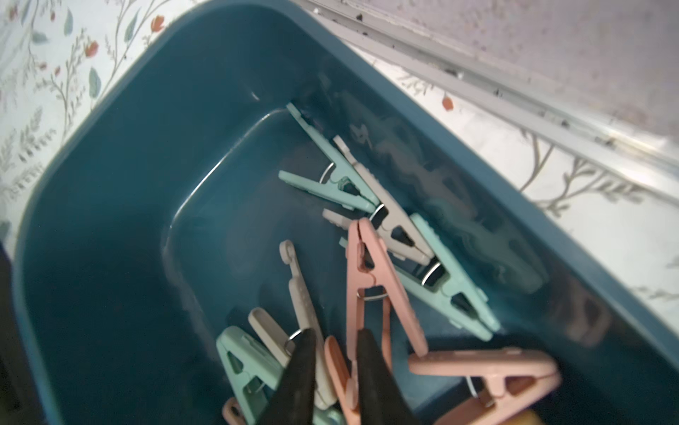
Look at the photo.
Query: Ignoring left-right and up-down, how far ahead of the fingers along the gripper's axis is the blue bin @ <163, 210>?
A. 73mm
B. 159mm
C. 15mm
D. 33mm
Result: A
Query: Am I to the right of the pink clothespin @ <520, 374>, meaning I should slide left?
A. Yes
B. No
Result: B
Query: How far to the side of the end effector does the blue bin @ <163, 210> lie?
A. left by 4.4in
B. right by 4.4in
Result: A
